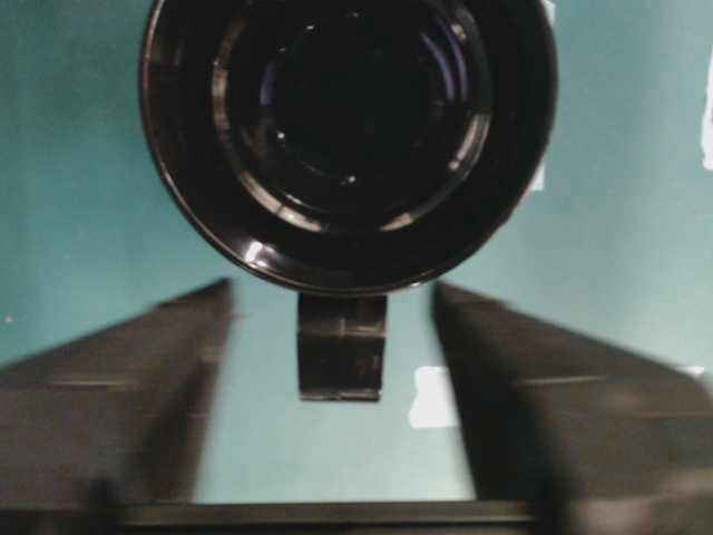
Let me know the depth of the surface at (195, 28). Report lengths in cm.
13.6 cm.

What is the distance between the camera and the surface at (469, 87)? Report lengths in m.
0.160 m.

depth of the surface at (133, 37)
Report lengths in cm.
18.3 cm.

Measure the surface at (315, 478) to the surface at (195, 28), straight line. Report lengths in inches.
5.1 in.

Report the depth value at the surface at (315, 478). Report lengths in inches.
8.1 in.

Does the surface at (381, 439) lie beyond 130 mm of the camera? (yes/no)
Yes.

